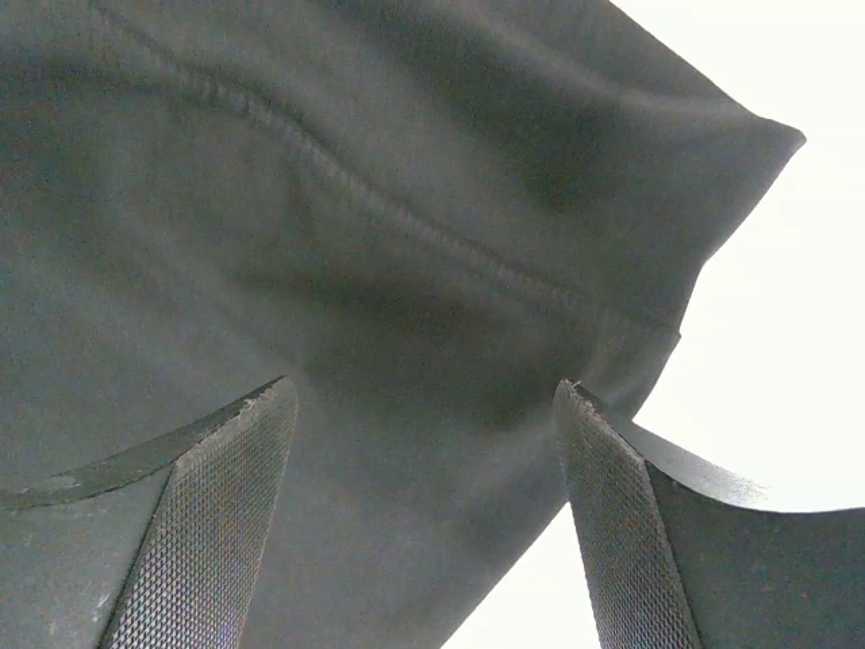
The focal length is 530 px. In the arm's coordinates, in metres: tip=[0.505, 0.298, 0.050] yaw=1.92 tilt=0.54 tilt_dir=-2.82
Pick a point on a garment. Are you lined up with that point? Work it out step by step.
Garment: pixel (427, 210)
Going straight down, the gripper lands at: (426, 351)
Error right in the image ≈ 0.001 m
Error up in the image ≈ 0.046 m
Image right, in the arm's axes = (cos(yaw), sin(yaw)) = (cos(1.92), sin(1.92)) = (-0.342, 0.940)
Image up, in the arm's axes = (-sin(yaw), cos(yaw)) = (-0.940, -0.342)
Move = error right × image right + error up × image up = 0.001 × (-0.342, 0.940) + 0.046 × (-0.940, -0.342) = (-0.044, -0.015) m
New position = tip + move = (0.505, 0.298) + (-0.044, -0.015) = (0.461, 0.283) m
Length of the move = √((-0.044)² + (-0.015)²) = 0.046 m
Lined up (within 0.02 m)? 0.046 ≥ 0.02, so no
